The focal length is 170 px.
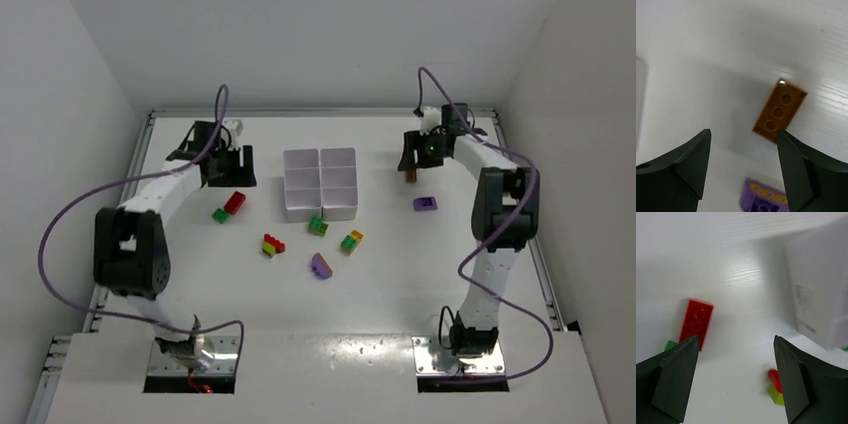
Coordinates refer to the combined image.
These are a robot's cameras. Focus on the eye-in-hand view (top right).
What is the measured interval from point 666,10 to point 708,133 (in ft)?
0.53

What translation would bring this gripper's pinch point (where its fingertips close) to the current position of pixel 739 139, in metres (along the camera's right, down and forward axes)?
(-0.004, 0.017, 0.060)

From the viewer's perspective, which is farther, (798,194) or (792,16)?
(792,16)

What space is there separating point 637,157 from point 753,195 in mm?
188

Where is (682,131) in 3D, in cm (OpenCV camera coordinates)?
(-7.9, 3.4, 23.1)

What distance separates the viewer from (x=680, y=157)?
0.09 meters

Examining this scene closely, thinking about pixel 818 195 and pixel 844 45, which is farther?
pixel 844 45

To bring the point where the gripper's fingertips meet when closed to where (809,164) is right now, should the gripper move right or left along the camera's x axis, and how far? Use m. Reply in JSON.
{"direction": "right", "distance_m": 0.028}

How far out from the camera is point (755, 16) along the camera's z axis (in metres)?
0.18

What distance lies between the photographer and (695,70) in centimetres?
20.9

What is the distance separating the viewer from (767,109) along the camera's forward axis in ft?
0.61

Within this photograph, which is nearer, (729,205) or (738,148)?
(738,148)

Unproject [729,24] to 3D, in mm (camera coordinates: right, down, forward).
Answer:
(-13, -87, 187)

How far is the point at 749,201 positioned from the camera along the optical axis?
7.76 inches

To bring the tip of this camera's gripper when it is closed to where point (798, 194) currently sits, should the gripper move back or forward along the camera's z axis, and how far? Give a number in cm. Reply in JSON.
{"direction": "back", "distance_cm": 5.9}

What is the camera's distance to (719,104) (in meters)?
0.21

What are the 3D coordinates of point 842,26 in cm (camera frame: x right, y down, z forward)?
(9.2, -7.3, 15.6)

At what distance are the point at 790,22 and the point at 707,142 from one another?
0.14 meters

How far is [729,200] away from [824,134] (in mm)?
151

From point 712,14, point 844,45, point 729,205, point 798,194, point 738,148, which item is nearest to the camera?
point 798,194

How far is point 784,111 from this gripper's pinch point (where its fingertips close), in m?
0.06

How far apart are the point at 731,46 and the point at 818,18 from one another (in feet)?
0.29

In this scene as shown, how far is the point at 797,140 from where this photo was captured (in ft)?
0.36

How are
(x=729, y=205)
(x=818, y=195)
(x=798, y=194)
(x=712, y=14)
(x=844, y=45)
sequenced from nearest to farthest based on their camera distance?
(x=818, y=195)
(x=798, y=194)
(x=844, y=45)
(x=712, y=14)
(x=729, y=205)

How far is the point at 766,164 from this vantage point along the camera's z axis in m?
0.20

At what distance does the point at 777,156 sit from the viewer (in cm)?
19.8

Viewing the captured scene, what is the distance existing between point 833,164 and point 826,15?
0.473ft
